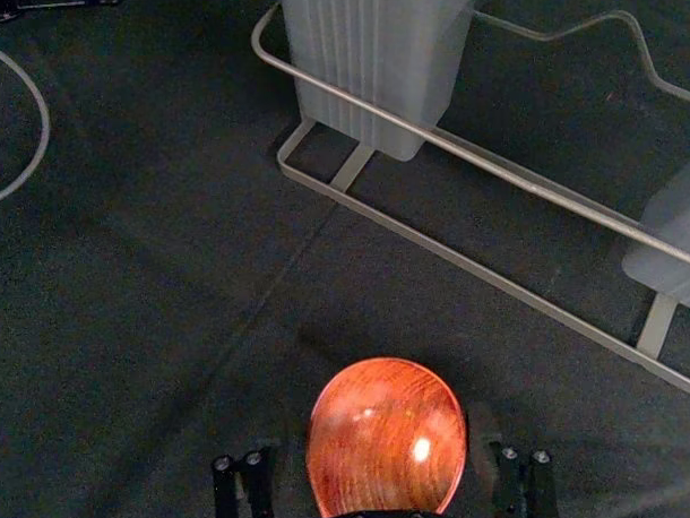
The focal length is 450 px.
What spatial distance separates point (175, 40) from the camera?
0.283 metres

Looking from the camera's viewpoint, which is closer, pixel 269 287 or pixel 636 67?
pixel 269 287

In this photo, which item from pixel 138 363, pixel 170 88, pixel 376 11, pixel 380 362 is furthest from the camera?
pixel 170 88

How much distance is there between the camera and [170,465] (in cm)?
19.5

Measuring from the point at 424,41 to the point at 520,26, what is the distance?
7.51 inches

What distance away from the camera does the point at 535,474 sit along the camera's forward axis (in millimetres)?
131

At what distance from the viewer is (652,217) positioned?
164 mm

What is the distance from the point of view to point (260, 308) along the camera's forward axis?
8.61 inches

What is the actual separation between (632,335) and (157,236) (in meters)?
0.240

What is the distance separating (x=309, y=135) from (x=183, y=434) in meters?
0.165

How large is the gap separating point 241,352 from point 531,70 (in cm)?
23.6

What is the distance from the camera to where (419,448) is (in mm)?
178

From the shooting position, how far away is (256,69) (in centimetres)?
27.2

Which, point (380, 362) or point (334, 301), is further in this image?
point (334, 301)

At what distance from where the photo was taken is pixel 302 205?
23.7 centimetres

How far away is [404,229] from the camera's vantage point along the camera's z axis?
22.1 cm

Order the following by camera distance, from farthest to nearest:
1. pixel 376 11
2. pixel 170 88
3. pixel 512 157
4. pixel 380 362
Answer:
1. pixel 170 88
2. pixel 512 157
3. pixel 380 362
4. pixel 376 11

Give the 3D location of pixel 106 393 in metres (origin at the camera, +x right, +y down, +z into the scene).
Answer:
(-0.111, 0.063, 0.207)

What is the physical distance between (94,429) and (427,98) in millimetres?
203

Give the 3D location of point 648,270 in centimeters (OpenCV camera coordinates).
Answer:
(11.1, 0.4, 16.2)

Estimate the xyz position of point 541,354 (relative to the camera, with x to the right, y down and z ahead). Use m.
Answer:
(0.091, 0.044, 0.205)

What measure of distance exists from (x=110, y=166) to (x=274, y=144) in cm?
9.3

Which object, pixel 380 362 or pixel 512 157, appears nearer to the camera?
pixel 380 362
